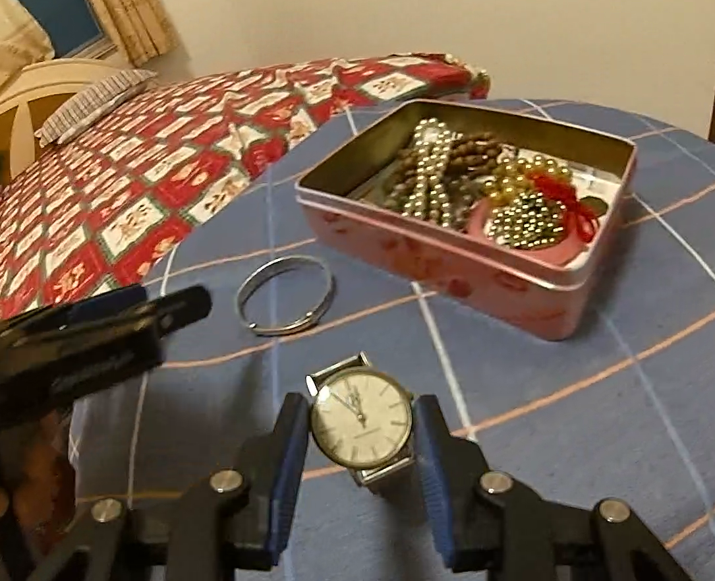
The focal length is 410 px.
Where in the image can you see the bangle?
[240,298]

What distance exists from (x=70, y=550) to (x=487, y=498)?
8.0cm

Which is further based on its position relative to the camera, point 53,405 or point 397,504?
point 397,504

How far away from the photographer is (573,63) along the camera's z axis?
1.071 m

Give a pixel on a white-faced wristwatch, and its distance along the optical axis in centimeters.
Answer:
[360, 422], 11.2 centimeters

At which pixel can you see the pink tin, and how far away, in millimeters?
(434, 264), 217 millimeters

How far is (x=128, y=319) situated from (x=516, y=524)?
0.144 metres

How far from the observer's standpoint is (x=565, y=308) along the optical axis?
17.0cm

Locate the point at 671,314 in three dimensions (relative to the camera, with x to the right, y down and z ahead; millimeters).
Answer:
(174, 12, 173)

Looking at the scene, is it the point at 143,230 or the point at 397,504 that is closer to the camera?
the point at 397,504

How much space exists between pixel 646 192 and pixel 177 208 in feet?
1.464

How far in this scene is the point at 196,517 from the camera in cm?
6.1

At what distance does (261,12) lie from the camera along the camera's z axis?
1.814 m

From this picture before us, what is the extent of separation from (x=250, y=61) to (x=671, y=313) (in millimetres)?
2641

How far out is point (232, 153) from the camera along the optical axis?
1.469 feet

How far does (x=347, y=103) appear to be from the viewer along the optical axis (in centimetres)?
48.9

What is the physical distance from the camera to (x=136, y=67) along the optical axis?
65.83 inches

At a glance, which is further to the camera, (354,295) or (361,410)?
(354,295)

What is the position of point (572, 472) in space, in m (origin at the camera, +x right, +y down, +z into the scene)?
(0.091, 0.076, 0.140)

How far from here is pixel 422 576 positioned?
0.423 feet
